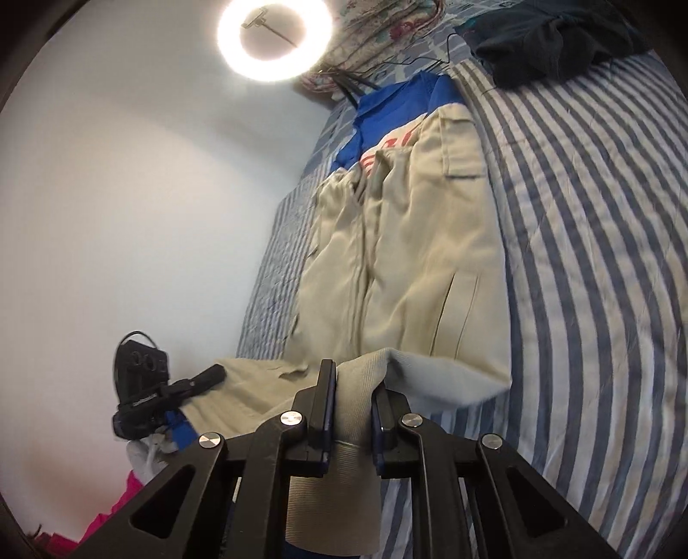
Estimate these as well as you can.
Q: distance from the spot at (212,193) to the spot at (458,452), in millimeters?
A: 765
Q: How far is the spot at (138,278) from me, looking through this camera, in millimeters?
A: 483
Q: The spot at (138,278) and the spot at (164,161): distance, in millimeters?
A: 337
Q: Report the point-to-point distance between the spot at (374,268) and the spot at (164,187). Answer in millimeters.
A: 618
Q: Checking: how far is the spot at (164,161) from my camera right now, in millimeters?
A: 531
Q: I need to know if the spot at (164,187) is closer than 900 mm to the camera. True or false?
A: True.
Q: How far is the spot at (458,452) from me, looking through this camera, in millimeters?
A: 63
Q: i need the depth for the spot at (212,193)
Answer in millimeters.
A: 622
